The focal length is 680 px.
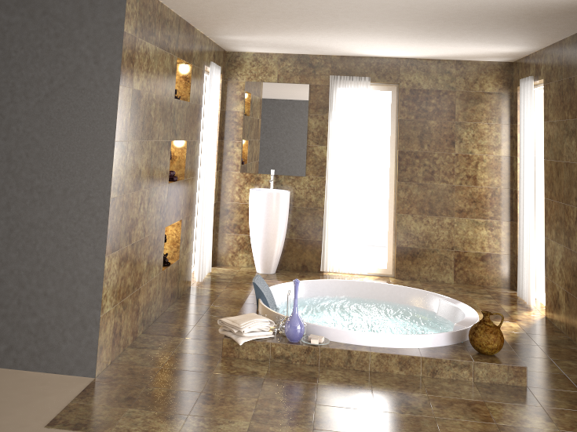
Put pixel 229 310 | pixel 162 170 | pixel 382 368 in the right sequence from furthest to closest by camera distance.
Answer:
1. pixel 229 310
2. pixel 162 170
3. pixel 382 368

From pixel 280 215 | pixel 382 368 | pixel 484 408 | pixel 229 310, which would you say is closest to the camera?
pixel 484 408

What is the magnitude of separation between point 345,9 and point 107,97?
1.92 metres

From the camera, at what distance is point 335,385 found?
465 cm

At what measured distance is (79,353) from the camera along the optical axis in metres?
4.47

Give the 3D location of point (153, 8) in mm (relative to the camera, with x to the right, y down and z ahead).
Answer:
(-1002, -1506, 4816)

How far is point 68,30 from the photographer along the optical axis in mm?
4258

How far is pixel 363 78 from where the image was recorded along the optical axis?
785 centimetres

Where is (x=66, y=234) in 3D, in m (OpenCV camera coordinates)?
(-1.40, 0.11, 4.40)

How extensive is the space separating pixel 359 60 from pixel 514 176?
2.14 meters

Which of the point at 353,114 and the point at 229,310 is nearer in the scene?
the point at 229,310

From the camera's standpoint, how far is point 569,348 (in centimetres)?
583

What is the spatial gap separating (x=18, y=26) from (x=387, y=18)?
2.80 metres

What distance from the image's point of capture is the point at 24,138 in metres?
4.36

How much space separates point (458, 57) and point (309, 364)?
13.6 ft

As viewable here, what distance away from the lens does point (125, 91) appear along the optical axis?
14.4 feet

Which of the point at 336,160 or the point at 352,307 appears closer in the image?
the point at 352,307

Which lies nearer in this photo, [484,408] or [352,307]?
[484,408]

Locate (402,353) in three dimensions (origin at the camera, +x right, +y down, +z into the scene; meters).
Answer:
(0.75, 0.88, 4.95)

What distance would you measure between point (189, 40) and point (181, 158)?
43.5 inches

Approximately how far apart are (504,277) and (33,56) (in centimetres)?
573

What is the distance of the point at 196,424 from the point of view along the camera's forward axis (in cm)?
393

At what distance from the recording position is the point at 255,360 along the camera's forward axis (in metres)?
5.01
